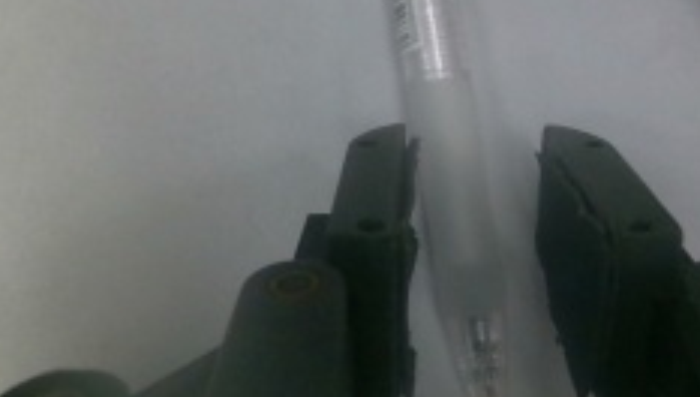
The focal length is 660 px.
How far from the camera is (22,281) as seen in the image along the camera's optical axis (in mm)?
122

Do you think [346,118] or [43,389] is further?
[346,118]

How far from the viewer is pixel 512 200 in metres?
0.113

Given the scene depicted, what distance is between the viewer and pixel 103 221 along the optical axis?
4.77 inches

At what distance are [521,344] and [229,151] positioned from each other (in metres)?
0.061

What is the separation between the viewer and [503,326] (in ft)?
0.361

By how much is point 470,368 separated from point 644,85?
59mm

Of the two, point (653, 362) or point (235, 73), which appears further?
point (235, 73)

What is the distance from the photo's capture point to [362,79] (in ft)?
0.387

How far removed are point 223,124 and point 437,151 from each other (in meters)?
0.039

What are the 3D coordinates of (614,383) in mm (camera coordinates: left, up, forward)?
(-31, -21, 74)

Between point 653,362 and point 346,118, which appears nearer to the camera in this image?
point 653,362

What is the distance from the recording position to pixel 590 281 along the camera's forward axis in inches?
2.93

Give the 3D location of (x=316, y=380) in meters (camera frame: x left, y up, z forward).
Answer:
(0.003, -0.015, 0.057)

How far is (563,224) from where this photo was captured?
8.2cm

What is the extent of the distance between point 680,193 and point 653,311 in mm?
49

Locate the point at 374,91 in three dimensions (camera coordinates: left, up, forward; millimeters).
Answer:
(-5, 19, 117)

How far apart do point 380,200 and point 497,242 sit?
0.043m

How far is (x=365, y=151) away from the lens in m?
0.088

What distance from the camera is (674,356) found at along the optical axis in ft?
0.223

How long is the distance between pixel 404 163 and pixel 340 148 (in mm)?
32
